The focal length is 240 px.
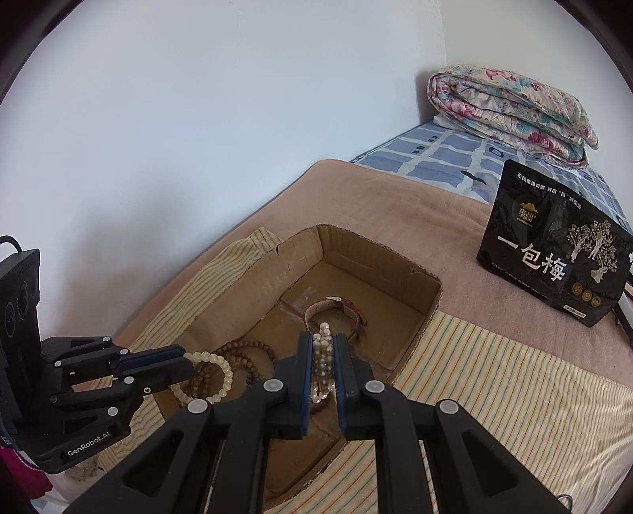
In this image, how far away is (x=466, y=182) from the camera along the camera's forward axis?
17.46 inches

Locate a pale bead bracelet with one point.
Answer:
(209, 375)

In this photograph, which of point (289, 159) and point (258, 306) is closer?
point (258, 306)

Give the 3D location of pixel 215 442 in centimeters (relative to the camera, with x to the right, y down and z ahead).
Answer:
(-3.4, 5.6, 6.2)

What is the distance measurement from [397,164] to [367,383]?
588 millimetres

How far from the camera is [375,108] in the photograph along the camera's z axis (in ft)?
1.926

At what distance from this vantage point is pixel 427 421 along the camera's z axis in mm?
65

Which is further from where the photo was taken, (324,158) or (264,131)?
(324,158)

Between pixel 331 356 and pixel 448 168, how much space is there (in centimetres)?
58.0

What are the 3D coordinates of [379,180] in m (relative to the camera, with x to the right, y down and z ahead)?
(0.124, -0.191, 0.453)

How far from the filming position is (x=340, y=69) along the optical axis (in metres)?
0.428

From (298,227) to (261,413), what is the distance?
345mm

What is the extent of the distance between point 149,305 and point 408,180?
529mm

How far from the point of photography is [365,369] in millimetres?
91

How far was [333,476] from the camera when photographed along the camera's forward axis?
0.158 m

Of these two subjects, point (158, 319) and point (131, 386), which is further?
point (158, 319)

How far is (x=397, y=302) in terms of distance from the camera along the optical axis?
0.262 metres

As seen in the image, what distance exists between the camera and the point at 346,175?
477 millimetres
